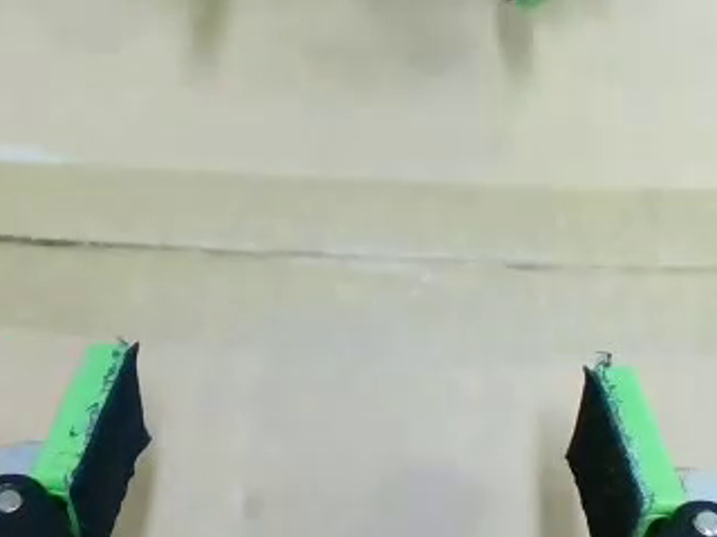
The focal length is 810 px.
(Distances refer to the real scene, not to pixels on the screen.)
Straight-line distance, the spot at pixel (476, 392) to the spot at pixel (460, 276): 3.2 centimetres.
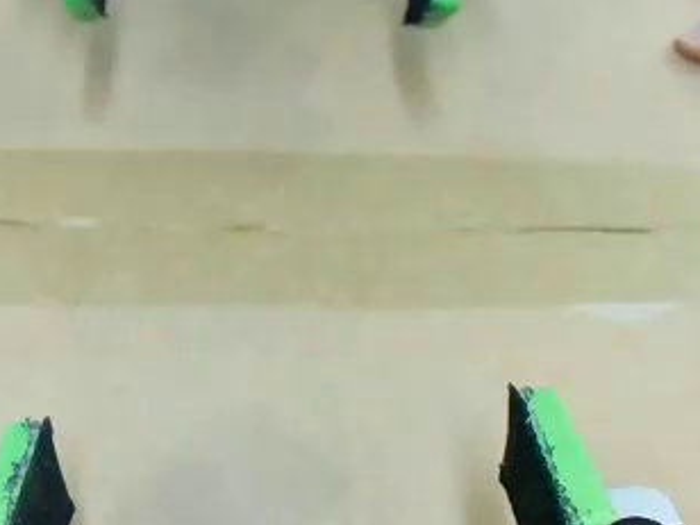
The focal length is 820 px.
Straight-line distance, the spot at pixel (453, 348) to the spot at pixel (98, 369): 8.6 centimetres.
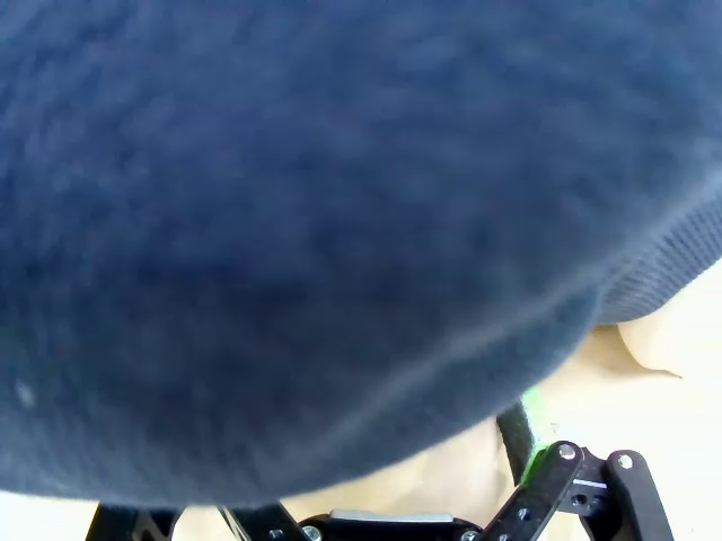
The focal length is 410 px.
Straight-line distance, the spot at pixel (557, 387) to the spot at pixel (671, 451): 7.0 centimetres.
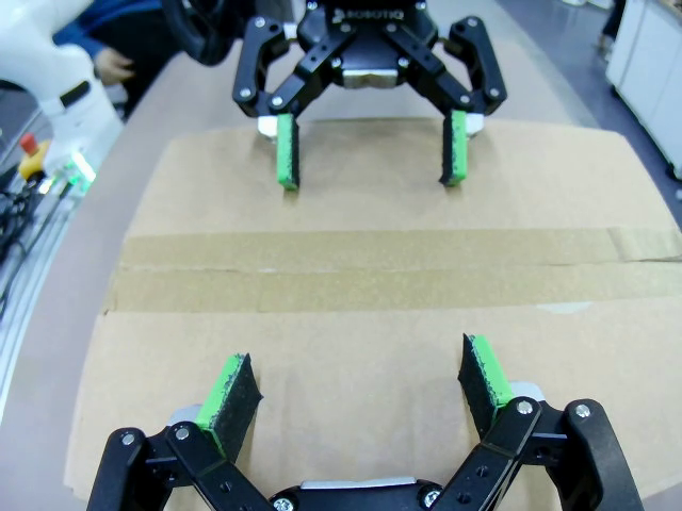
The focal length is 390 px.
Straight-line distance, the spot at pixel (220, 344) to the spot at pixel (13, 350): 47.9 centimetres.
